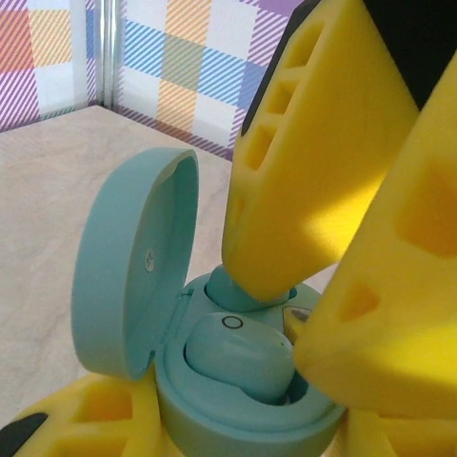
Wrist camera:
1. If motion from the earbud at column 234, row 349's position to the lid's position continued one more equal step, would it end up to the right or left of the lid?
Left.
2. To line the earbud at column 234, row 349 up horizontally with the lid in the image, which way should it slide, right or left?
Left.
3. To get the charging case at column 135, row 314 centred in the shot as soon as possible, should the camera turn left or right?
Left.
